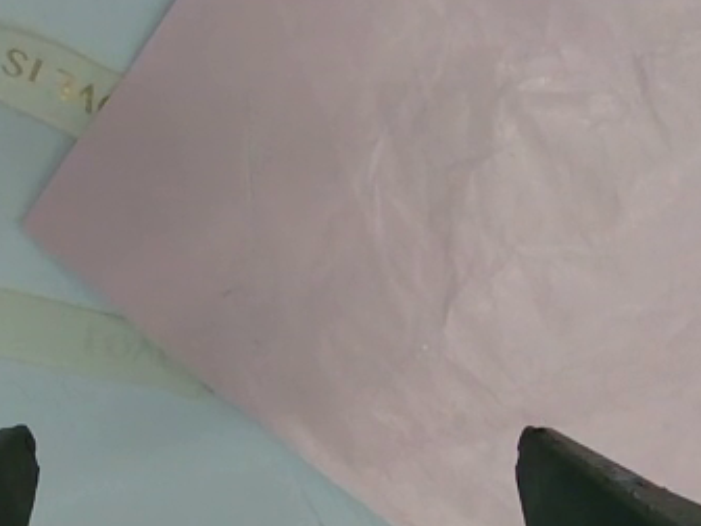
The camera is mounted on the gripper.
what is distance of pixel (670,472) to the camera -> around 30.6 centimeters
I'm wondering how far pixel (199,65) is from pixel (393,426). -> around 14.1 centimeters
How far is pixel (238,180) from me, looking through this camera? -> around 27.2 centimeters
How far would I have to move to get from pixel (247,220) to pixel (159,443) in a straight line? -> around 9.2 centimeters
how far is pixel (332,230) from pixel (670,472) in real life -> around 15.6 centimeters
